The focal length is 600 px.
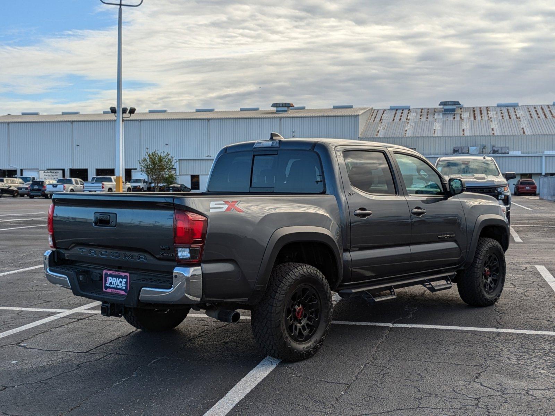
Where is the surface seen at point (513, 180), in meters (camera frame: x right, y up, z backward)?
(24.03, 2.81, -61.62)

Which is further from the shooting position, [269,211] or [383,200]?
[383,200]

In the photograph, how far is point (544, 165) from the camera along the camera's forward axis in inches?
2349

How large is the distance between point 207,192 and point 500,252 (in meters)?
3.72

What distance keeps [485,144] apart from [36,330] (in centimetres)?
5942

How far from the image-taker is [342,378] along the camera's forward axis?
4.72m

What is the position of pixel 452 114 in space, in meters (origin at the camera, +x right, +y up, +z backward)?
(19.18, 10.28, -66.25)

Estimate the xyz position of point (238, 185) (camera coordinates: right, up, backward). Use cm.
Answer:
(-42, 24, -652)

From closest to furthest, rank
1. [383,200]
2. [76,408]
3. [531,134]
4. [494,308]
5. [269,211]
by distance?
[76,408], [269,211], [383,200], [494,308], [531,134]

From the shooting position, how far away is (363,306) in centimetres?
739

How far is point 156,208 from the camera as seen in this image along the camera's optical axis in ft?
15.0

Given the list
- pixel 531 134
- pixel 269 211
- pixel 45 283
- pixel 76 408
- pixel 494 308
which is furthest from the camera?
pixel 531 134

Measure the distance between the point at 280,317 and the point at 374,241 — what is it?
1458mm

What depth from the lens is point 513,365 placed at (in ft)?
16.5

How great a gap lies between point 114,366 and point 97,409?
3.14ft

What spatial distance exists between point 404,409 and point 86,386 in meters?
2.35

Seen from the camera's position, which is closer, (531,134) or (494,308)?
(494,308)

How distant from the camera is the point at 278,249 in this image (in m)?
4.97

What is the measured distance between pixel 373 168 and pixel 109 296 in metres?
2.90

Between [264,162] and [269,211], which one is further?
[264,162]

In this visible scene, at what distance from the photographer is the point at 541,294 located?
8008 mm

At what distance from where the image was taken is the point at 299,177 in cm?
600

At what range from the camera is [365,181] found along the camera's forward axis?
6035mm
